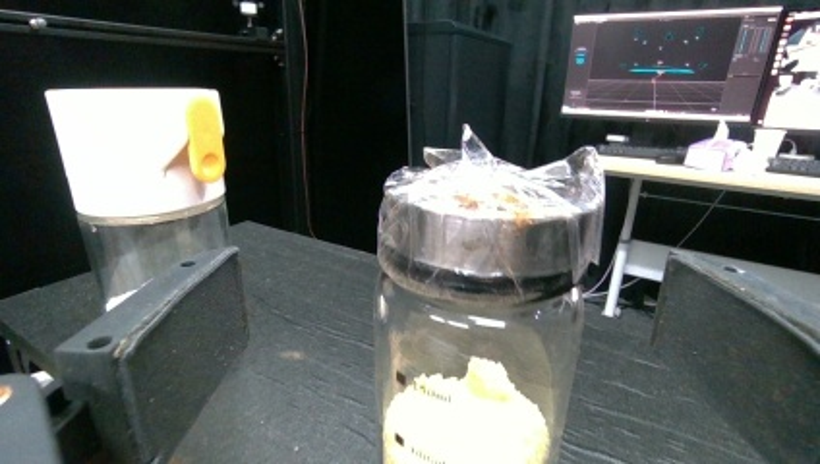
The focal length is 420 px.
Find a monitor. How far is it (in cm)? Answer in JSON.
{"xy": [664, 64], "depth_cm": 143.0}
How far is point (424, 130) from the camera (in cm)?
151.5
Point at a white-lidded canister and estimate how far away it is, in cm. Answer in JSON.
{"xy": [138, 134], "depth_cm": 15.7}
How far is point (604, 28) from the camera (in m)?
1.483
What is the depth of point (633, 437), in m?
0.168
